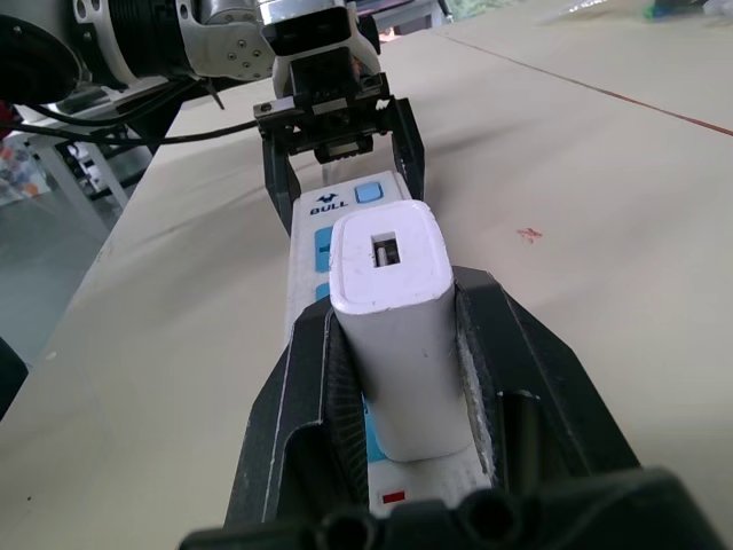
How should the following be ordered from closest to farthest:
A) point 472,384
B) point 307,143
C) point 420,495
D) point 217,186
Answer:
1. point 472,384
2. point 420,495
3. point 307,143
4. point 217,186

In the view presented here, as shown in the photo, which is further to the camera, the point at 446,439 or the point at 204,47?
the point at 204,47

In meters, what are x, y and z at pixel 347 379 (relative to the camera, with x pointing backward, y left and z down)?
(-0.080, 0.002, 0.019)

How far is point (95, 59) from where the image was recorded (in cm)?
28.1

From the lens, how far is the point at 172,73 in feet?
0.988

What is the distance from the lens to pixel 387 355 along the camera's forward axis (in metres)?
0.082

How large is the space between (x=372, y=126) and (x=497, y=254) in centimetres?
10.8

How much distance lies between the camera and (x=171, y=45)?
0.281 meters

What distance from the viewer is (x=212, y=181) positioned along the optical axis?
0.378m

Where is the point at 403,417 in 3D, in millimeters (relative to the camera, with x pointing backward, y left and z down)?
(-91, -9, 29)

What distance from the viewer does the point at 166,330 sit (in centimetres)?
22.2

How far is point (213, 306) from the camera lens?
229mm

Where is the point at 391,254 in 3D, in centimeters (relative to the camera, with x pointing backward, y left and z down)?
(-9.1, -0.6, -0.4)

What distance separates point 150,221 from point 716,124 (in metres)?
0.373

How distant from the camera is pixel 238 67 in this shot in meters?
0.300

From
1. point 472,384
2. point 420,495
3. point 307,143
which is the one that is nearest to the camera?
point 472,384

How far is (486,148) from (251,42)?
0.166 m

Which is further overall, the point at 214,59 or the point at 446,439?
the point at 214,59

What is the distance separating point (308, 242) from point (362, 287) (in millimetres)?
112

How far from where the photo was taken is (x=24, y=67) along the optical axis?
0.264 m

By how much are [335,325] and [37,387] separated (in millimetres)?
199

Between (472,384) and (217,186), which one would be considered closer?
(472,384)

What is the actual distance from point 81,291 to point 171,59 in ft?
0.519
